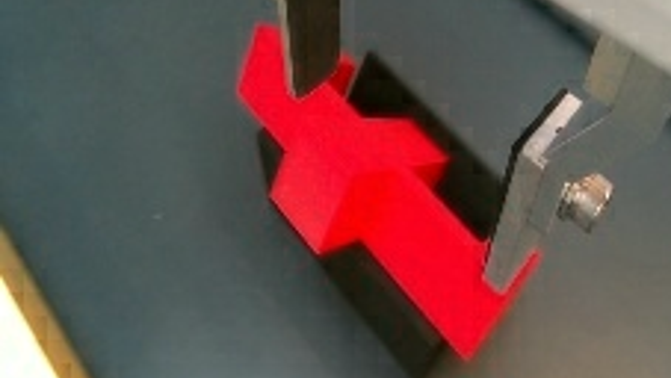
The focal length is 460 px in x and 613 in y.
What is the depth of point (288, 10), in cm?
14.7
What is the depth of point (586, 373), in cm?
25.0
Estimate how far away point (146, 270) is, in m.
0.258
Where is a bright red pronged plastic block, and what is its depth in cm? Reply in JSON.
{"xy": [344, 178], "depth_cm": 17.8}
